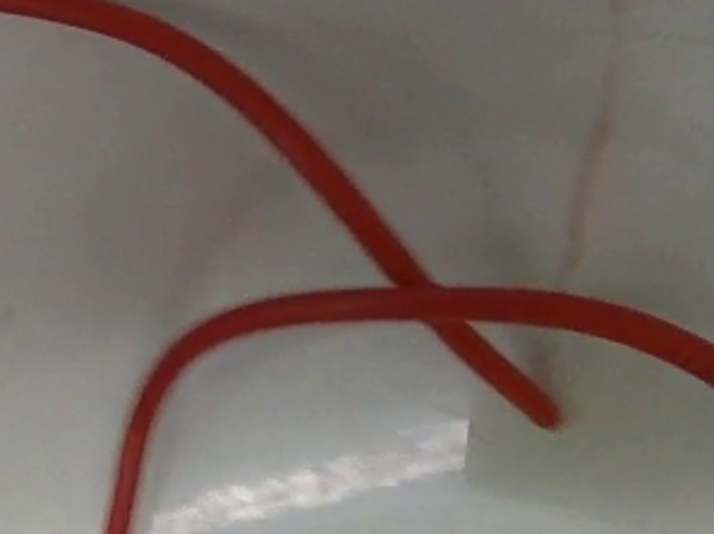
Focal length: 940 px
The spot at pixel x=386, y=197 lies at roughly 9.8cm from the camera.
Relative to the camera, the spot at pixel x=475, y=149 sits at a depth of 9.5cm.
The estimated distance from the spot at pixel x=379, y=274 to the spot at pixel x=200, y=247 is 2.0cm.
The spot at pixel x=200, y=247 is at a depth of 10.2cm.
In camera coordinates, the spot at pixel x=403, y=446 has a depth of 10.8cm.
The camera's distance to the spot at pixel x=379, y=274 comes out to 10.1cm.
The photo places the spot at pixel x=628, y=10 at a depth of 9.0cm.
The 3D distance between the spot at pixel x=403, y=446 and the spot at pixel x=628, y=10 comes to 5.1cm.
